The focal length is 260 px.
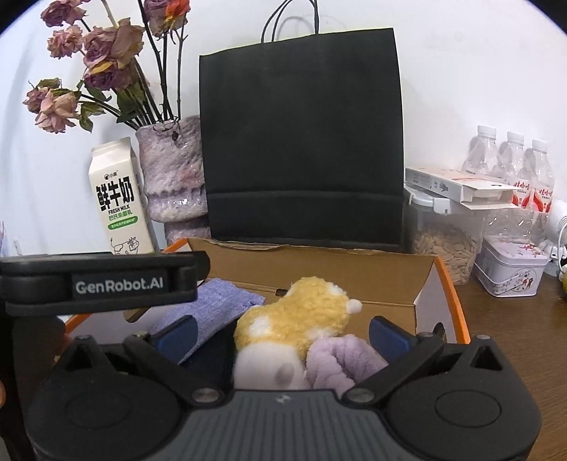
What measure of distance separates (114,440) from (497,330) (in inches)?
13.23

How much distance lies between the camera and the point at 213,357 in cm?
20.9

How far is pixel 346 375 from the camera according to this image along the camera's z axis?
15.6 centimetres

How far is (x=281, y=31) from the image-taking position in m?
0.300

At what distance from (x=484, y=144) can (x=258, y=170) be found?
0.339 m

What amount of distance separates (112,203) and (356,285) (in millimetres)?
352

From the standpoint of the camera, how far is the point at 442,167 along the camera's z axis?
33.4cm

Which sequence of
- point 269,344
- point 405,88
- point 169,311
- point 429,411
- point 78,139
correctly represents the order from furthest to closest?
point 78,139, point 405,88, point 169,311, point 269,344, point 429,411

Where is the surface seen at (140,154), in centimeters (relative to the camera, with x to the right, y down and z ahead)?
(-20.8, -14.7, 32.0)

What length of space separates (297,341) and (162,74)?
1.099 feet

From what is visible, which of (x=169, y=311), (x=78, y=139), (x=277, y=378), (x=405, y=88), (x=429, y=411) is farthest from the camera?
(x=78, y=139)

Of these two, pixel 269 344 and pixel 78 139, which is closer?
pixel 269 344

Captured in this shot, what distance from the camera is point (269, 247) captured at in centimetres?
31.0

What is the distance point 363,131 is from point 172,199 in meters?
0.261

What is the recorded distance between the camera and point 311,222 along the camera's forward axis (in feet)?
1.047

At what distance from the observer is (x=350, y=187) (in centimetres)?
28.6

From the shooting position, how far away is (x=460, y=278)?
0.989 ft

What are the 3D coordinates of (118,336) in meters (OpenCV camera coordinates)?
(-0.175, 0.084, 0.229)

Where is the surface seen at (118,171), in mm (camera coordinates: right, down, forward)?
(-237, -122, 308)

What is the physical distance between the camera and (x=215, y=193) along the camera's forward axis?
0.337 metres

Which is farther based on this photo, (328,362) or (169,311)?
(169,311)

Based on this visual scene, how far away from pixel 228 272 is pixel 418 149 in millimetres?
336

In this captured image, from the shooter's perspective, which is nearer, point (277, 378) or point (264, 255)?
point (277, 378)
